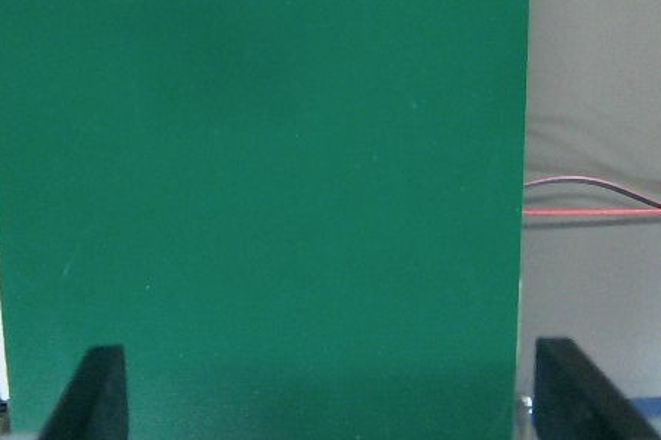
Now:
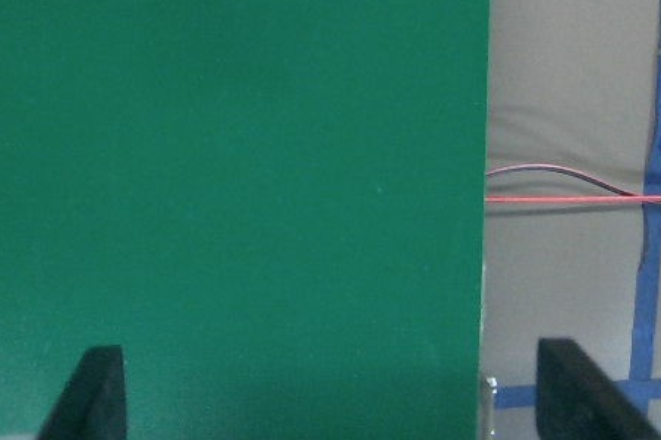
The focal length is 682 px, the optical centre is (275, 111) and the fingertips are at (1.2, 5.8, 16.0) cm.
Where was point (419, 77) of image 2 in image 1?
[456, 88]
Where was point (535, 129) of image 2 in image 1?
[567, 140]
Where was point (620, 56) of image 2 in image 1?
[655, 66]
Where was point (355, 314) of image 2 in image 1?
[386, 322]
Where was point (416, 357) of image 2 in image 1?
[448, 364]
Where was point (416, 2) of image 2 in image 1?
[453, 12]
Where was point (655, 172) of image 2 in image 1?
out of view
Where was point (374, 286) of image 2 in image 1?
[406, 296]
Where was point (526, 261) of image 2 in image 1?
[559, 274]
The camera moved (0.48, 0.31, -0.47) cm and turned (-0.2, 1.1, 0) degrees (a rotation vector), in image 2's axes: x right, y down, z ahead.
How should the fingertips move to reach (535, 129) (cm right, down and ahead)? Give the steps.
Same point in image 1: (567, 140)
Lens distortion: small
Corrected for the turn = (567, 140) rotated by (0.2, -1.1, 0) degrees = (552, 137)
Shift in x = 552 − 535 = 17 px
Pixels from centre = 552 − 275 = 277 px
Depth = (focal length × move right − pixels from centre × move ahead) ÷ shift = (682 × 0.48 − 277 × (-0.47)) ÷ 17 = (327.36 − (-130.19)) ÷ 17 = 457.55 ÷ 17 = 26.9 cm
Right of the camera = (x − centre x) × depth ÷ focal length = (535 − 275) × 26.9 ÷ 682 = 10.3 cm
Down from the camera = (y − centre y) × depth ÷ focal length = (129 − 111) × 26.9 ÷ 682 = 0.7 cm
Offset = (right, down, depth) − fingertips = (10.3, 0.7, 26.9) − (1.2, 5.8, 16.0) = (9.1, -5.1, 10.9) cm
Between the fingers? no
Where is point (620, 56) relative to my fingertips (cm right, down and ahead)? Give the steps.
Same point in image 1: (655, 66)
Lens distortion: small
Corrected for the turn = (655, 66) rotated by (0.2, -1.1, 0) degrees = (638, 64)
Shift in x = 638 − 620 = 18 px
Pixels from centre = 638 − 275 = 363 px
Depth = (focal length × move right − pixels from centre × move ahead) ÷ shift = (682 × 0.48 − 363 × (-0.47)) ÷ 18 = (327.36 − (-170.61)) ÷ 18 = 497.97 ÷ 18 = 27.7 cm
Right of the camera = (x − centre x) × depth ÷ focal length = (620 − 275) × 27.7 ÷ 682 = 14.0 cm
Down from the camera = (y − centre y) × depth ÷ focal length = (56 − 111) × 27.7 ÷ 682 = -2.2 cm
Offset = (right, down, depth) − fingertips = (14.0, -2.2, 27.7) − (1.2, 5.8, 16.0) = (12.8, -8.0, 11.7) cm
Between the fingers? no
